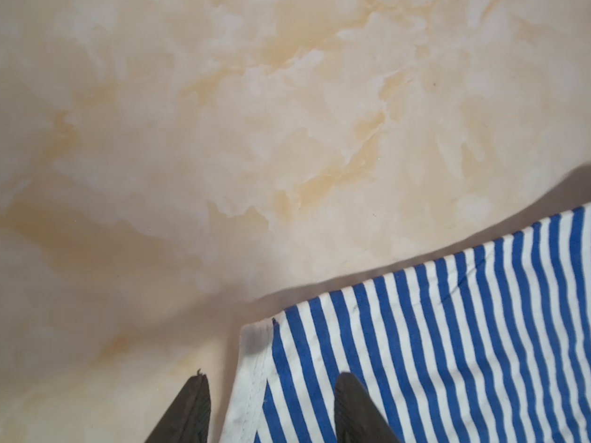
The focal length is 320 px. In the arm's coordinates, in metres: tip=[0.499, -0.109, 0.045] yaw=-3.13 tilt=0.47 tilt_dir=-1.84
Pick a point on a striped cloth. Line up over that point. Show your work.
Striped cloth: at (527, 353)
Spot straight below the gripper: (253, 355)
Error right in the picture ~ 0.130 m
Error up in the picture ~ -0.010 m
Picture right, in the arm's axes = (cos(yaw), sin(yaw)) = (cos(-3.13), sin(-3.13)) = (-1.000, -0.012)
Picture up, in the arm's axes = (-sin(yaw), cos(yaw)) = (0.012, -1.000)
Move = error right * picture right + error up * picture up = 0.130 * (-1.000, -0.012) + (-0.010) * (0.012, -1.000) = (-0.130, 0.008) m
New position = tip + move = (0.499, -0.109) + (-0.130, 0.008) = (0.369, -0.101) m
Length of the move = sqrt((-0.130)**2 + 0.008**2) = 0.130 m
Lined up before the move (within 0.02 m)? 0.130 >= 0.02, so no
